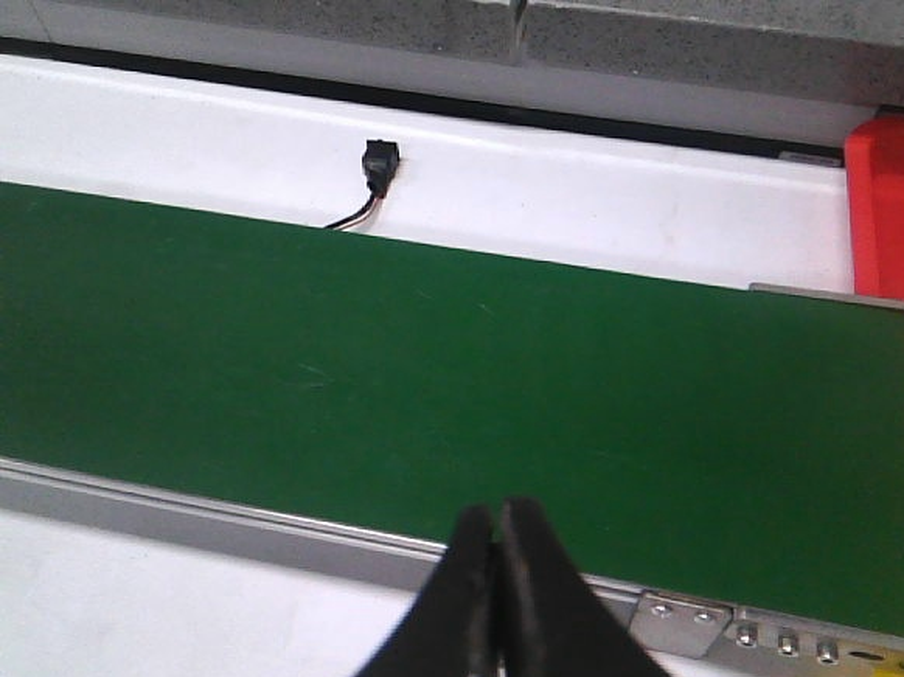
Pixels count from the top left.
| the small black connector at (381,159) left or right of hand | left |
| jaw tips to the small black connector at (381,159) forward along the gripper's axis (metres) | 0.409 |
